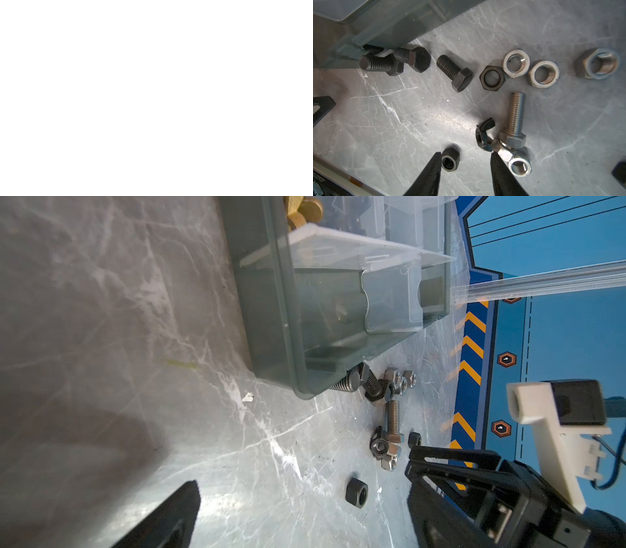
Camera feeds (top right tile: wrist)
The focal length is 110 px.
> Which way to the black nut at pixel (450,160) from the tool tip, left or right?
left
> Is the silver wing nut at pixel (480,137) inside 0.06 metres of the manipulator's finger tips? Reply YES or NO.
YES
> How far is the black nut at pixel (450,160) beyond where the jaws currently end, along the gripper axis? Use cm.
3.6 centimetres
